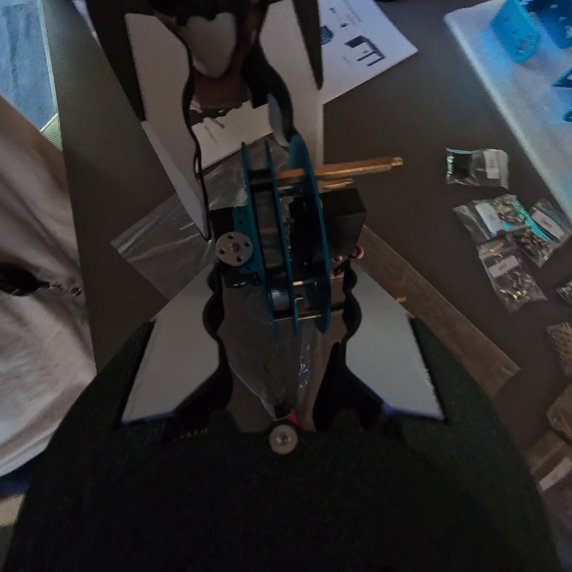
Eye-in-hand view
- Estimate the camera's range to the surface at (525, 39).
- 23.9 centimetres
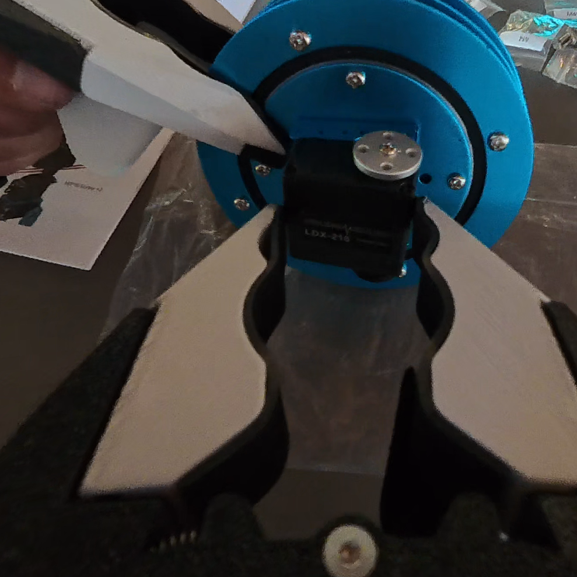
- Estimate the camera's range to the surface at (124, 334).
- 9.2 centimetres
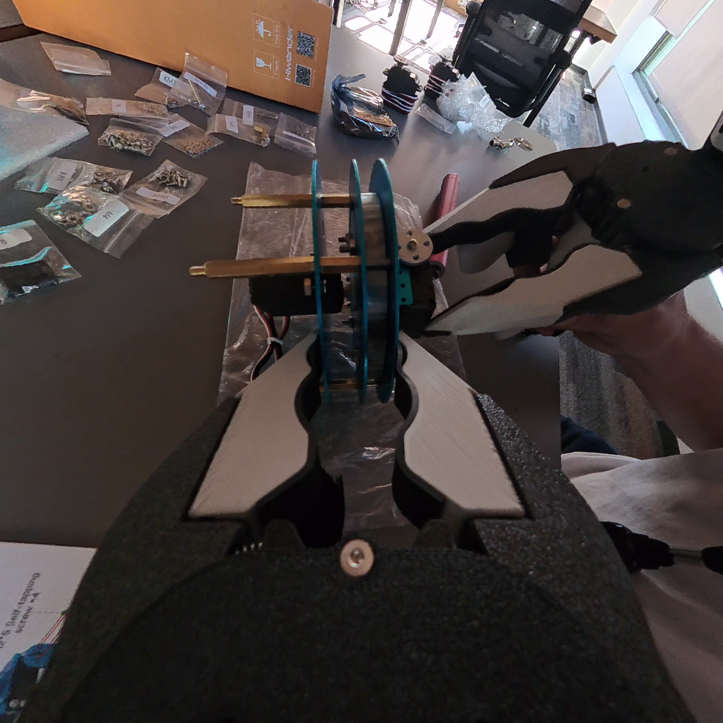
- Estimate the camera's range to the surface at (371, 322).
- 12.3 centimetres
